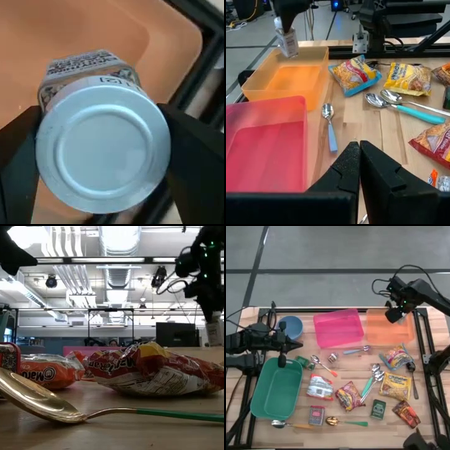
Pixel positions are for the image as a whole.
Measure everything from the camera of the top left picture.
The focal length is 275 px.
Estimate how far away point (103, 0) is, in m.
0.266
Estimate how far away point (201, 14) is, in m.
0.273
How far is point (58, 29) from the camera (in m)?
0.261
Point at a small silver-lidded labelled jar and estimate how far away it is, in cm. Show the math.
Pixel: (100, 138)
Opposite edges: (37, 132), (169, 132)
Span in pixels = 169 - 37 = 132 px
Physical span ≈ 4.2 cm
Distance from the camera = focal length × physical span / span in pixels = 275 × 4.2 / 132 = 8.8 cm
